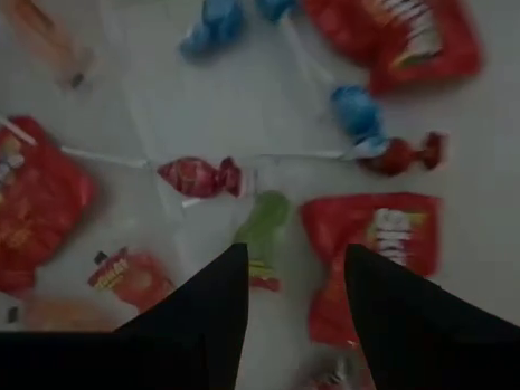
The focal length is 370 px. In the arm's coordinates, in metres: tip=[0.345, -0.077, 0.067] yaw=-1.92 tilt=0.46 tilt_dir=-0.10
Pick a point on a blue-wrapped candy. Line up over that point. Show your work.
Blue-wrapped candy: at (216, 31)
Where the gripper would land: (304, 246)
Error right in the picture ≈ -0.043 m
Error up in the picture ≈ 0.108 m
Picture right, in the arm's axes = (cos(yaw), sin(yaw)) = (cos(-1.92), sin(-1.92)) = (-0.342, -0.940)
Picture up, in the arm's axes = (-sin(yaw), cos(yaw)) = (0.940, -0.342)
Move = error right × picture right + error up × picture up = -0.043 × (-0.342, -0.940) + 0.108 × (0.940, -0.342) = (0.116, 0.003) m
Target = tip + move = (0.345, -0.077) + (0.116, 0.003) = (0.461, -0.074) m
Length of the move = √(0.116² + 0.003²) = 0.116 m
Lined up before moving (within 0.02 m)? 0.116 ≥ 0.02, so no
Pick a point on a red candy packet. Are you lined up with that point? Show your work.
Red candy packet: at (403, 32)
Where the gripper would land: (304, 246)
Error right in the picture ≈ 0.047 m
Error up in the picture ≈ 0.100 m
Picture right, in the arm's axes = (cos(yaw), sin(yaw)) = (cos(-1.92), sin(-1.92)) = (-0.342, -0.940)
Picture up, in the arm's axes = (-sin(yaw), cos(yaw)) = (0.940, -0.342)
Move = error right × picture right + error up × picture up = 0.047 × (-0.342, -0.940) + 0.100 × (0.940, -0.342) = (0.078, -0.078) m
Target = tip + move = (0.345, -0.077) + (0.078, -0.078) = (0.423, -0.155) m
Length of the move = √(0.078² + (-0.078)²) = 0.110 m
Lined up (within 0.02 m)? 0.110 ≥ 0.02, so no
